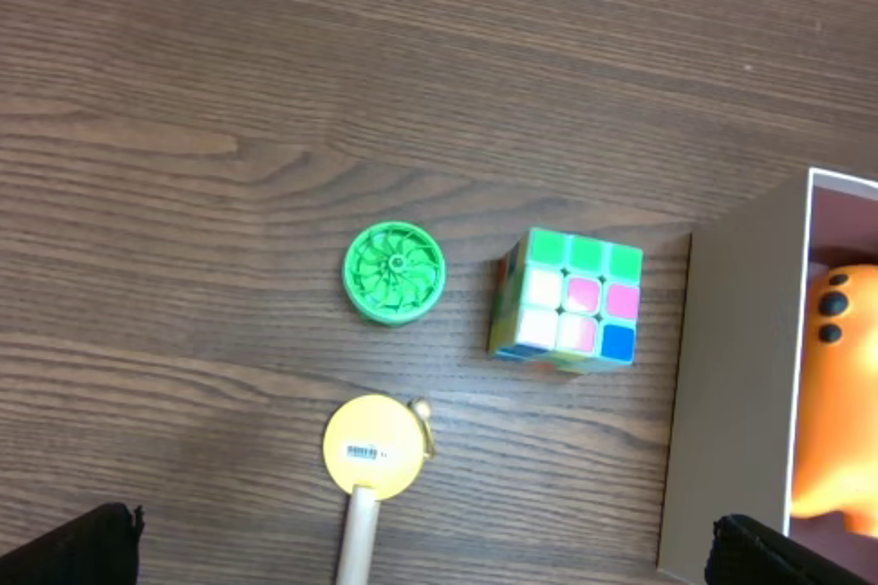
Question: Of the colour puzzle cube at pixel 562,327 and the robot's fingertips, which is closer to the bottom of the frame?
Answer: the robot's fingertips

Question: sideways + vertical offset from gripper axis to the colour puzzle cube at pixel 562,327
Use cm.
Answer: right by 6.2 cm; down by 4.5 cm

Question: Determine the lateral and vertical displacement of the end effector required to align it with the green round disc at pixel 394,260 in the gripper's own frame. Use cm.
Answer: left by 1.6 cm; down by 2.8 cm

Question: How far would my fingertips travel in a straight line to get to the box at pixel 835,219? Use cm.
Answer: 29.2 cm

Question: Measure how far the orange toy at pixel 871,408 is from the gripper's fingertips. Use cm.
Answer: 27.3 cm

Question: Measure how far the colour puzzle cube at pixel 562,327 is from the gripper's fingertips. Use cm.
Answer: 18.4 cm

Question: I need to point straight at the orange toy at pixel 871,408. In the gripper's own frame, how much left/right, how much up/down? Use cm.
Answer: right by 20.8 cm; down by 8.2 cm

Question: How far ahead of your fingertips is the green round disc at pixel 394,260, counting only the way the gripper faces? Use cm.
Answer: 20.9 cm

